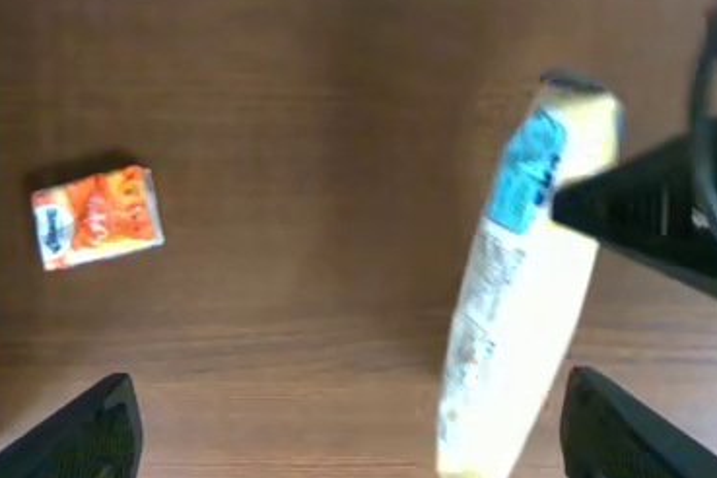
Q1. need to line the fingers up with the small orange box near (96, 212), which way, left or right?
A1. left

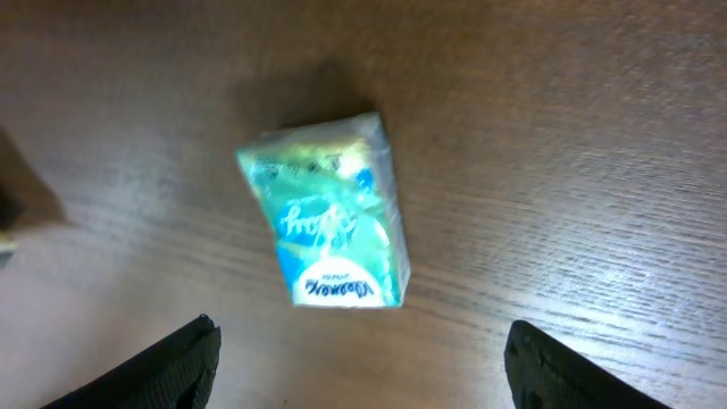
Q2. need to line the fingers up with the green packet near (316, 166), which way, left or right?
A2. left

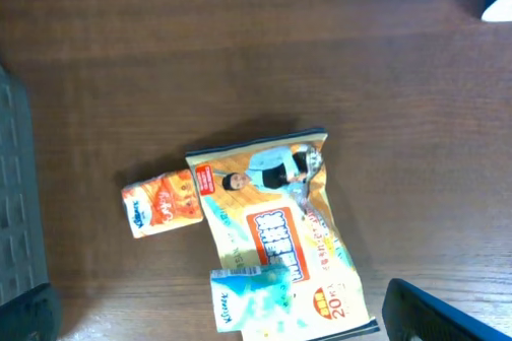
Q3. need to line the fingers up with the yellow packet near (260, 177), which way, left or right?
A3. right

